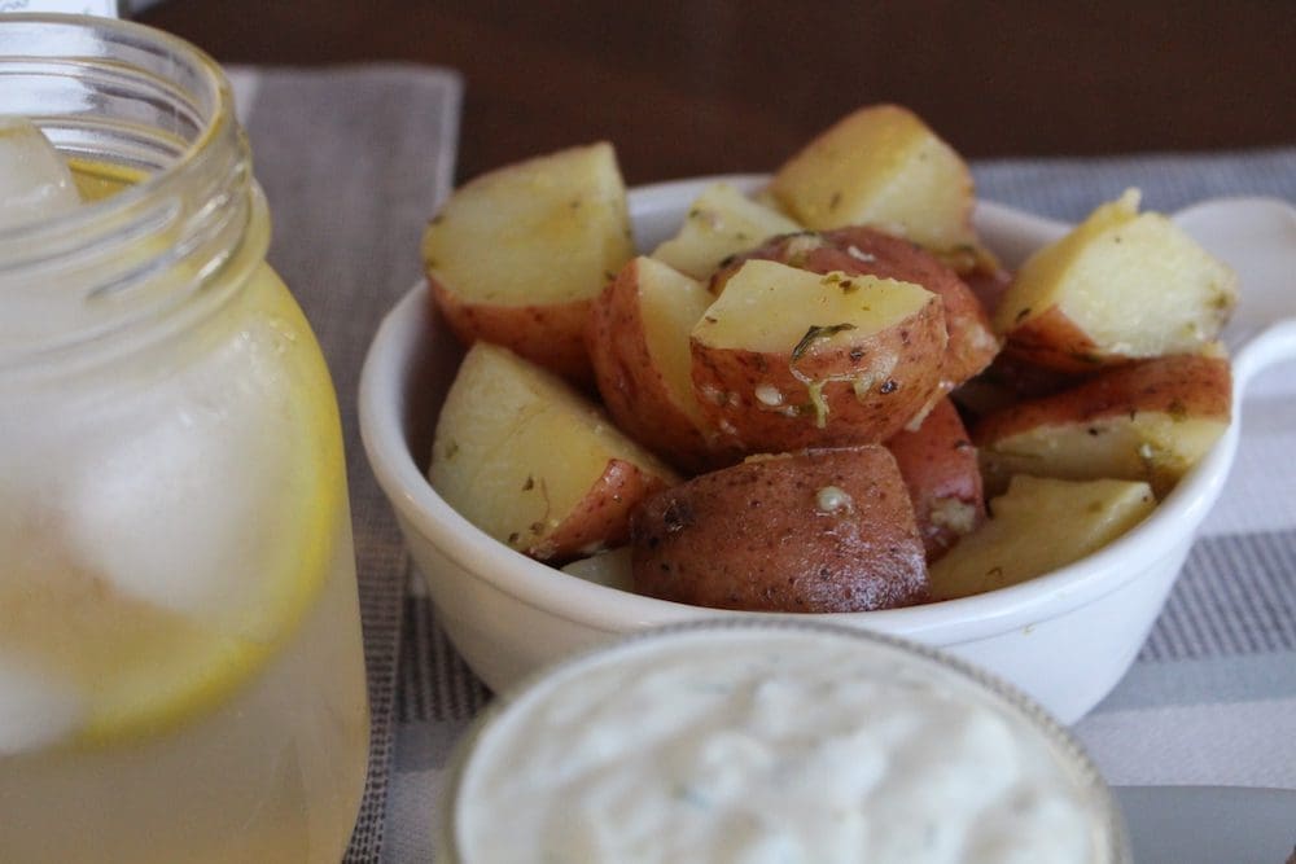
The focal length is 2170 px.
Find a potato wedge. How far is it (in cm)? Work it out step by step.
Location: (784, 535)
Edges: (634, 543), (916, 530)
Span in the image = √((916 - 634)² + (543 - 530)²) = 282 px
Real span ≈ 4.4 cm
Depth = focal length · real span / span in the image = 2170 · 4.4 / 282 = 33.9 cm
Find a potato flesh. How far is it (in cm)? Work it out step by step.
Location: (1113, 424)
Edges: (981, 455), (1230, 398)
Span in the image = √((1230 - 981)² + (455 - 398)²) = 255 px
Real span ≈ 4.4 cm
Depth = focal length · real span / span in the image = 2170 · 4.4 / 255 = 37.4 cm
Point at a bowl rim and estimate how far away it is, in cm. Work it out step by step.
Location: (649, 609)
Edges: (364, 447), (1187, 538)
Span in the image = √((1187 - 364)² + (538 - 447)²) = 828 px
Real span ≈ 13.1 cm
Depth = focal length · real span / span in the image = 2170 · 13.1 / 828 = 34.3 cm
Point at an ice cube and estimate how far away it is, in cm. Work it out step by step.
Location: (179, 499)
Edges: (145, 600), (231, 369)
Span in the image = √((231 - 145)² + (600 - 369)²) = 246 px
Real span ≈ 3.3 cm
Depth = focal length · real span / span in the image = 2170 · 3.3 / 246 = 29.1 cm
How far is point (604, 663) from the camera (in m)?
0.279
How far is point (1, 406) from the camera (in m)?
0.281
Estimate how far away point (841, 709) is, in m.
0.276
